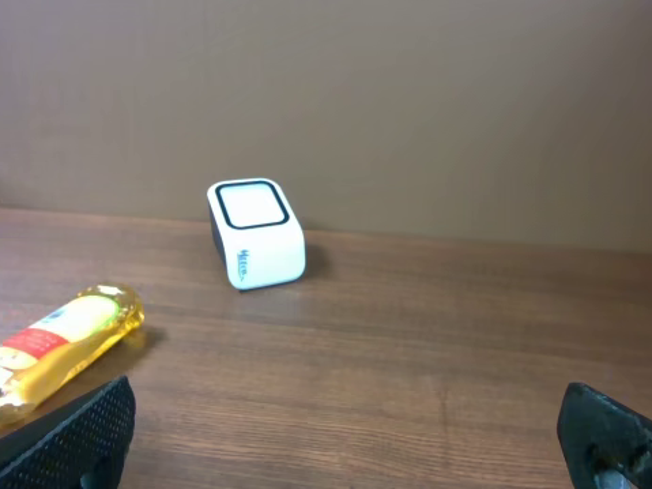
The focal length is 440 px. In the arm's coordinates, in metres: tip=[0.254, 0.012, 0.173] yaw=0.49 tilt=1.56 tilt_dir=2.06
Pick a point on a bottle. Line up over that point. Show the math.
Bottle: at (22, 371)
Spot straight below the gripper: below the picture
Offset right in the picture: about -0.218 m
Offset up in the picture: about 0.165 m
Picture right, in the arm's axes = (cos(yaw), sin(yaw)) = (cos(0.49), sin(0.49)) = (0.882, 0.471)
Picture up, in the arm's axes = (-sin(yaw), cos(yaw)) = (-0.471, 0.882)
Move = offset right * picture right + offset up * picture up = -0.218 * (0.882, 0.471) + 0.165 * (-0.471, 0.882) = (-0.270, 0.043) m
New position = tip + move = (0.254, 0.012) + (-0.270, 0.043) = (-0.016, 0.055) m
Length of the move = sqrt((-0.270)^2 + 0.043^2) = 0.273 m
Lined up to begin with (within 0.02 m)? 0.273 >= 0.02, so no
